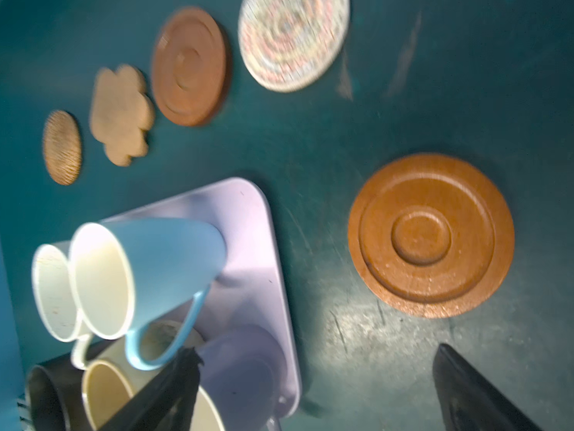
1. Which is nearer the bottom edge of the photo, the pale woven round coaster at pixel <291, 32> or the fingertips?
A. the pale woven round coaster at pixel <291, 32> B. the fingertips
B
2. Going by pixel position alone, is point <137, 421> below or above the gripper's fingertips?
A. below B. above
A
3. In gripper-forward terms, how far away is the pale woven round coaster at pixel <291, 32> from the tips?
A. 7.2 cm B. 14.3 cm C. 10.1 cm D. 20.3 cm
D
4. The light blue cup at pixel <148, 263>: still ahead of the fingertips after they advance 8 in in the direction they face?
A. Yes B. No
B
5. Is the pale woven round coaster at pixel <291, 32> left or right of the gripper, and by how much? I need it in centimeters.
1.3 cm left.
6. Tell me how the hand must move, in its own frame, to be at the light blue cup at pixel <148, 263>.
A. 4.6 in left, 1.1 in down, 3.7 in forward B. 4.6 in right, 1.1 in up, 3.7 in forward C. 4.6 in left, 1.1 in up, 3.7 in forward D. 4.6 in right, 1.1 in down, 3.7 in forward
A
